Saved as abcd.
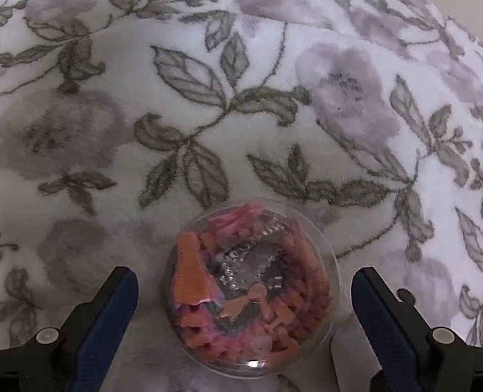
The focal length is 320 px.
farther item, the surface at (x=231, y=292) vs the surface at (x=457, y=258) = the surface at (x=457, y=258)
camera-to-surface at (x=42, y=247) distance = 5 inches
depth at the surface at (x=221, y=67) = 7 inches
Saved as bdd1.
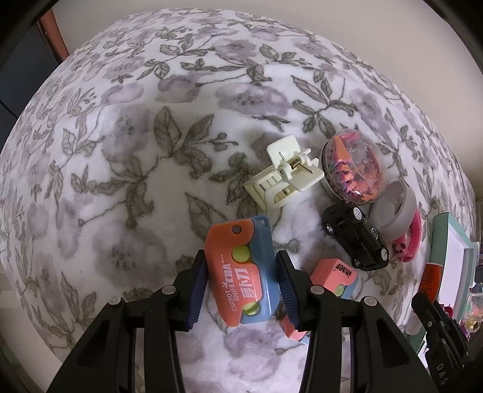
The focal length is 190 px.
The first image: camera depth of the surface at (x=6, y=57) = 6 inches
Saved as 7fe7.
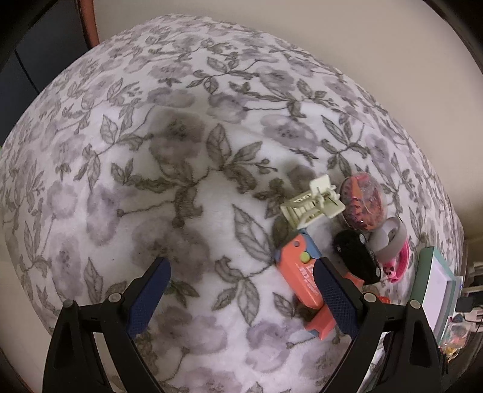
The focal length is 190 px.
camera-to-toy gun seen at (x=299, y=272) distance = 6 inches
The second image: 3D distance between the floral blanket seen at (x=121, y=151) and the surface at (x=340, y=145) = 8 inches
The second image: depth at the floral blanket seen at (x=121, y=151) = 6 inches
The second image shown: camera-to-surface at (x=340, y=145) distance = 5 inches
